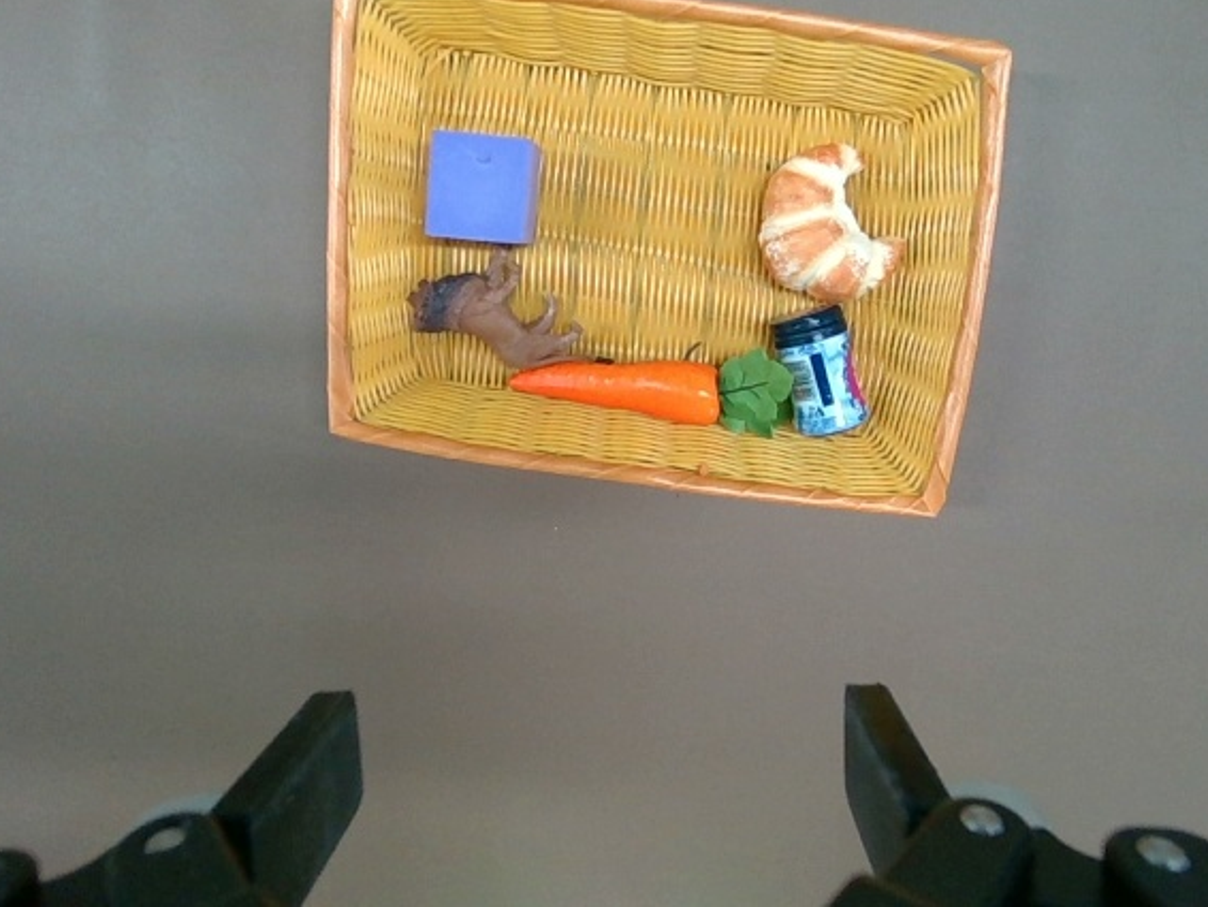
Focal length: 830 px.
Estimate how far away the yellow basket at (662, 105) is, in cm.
49.6
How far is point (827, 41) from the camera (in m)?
0.476
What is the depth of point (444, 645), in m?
0.605
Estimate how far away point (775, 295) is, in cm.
55.8
